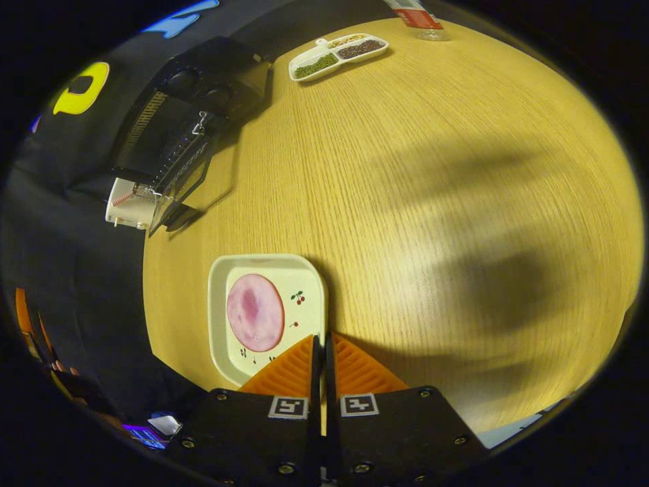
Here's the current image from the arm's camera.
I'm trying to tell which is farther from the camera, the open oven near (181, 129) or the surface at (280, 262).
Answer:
The open oven near (181, 129)
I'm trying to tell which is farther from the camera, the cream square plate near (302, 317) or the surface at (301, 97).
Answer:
The surface at (301, 97)
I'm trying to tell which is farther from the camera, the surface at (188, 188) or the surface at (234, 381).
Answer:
The surface at (188, 188)
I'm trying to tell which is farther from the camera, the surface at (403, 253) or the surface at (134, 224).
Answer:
The surface at (134, 224)
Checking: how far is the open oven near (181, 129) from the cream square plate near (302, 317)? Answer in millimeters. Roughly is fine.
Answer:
498 mm
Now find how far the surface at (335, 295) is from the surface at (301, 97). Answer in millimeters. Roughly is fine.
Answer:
269 mm
